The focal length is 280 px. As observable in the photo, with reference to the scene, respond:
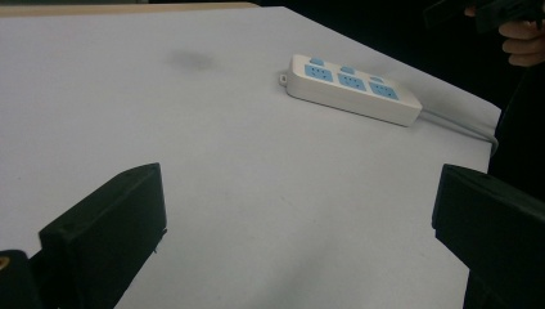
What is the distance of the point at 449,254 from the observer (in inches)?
8.33

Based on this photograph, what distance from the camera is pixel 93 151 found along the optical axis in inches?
7.96

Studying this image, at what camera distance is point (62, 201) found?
6.61 inches

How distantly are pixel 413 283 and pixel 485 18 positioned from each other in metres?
0.261

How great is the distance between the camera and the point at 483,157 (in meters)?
0.342

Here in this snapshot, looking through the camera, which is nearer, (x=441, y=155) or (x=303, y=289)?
(x=303, y=289)

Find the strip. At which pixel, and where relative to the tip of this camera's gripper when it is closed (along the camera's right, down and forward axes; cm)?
(350, 88), offset (8.1, -8.5, 21.3)

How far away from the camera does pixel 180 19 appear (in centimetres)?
43.2

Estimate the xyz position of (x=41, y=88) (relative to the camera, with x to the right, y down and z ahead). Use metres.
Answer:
(-0.200, -0.058, 0.239)

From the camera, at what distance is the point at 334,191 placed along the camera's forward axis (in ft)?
0.763

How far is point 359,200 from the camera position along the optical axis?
232 millimetres

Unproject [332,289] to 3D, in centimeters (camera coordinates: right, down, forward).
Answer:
(3.6, 8.1, 16.9)

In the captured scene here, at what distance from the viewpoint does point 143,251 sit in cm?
7.4

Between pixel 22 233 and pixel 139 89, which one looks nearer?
pixel 22 233

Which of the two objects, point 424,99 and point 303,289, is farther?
point 424,99

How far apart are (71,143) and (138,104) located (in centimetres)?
6.9

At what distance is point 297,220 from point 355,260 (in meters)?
0.047

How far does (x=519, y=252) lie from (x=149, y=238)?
0.299 feet
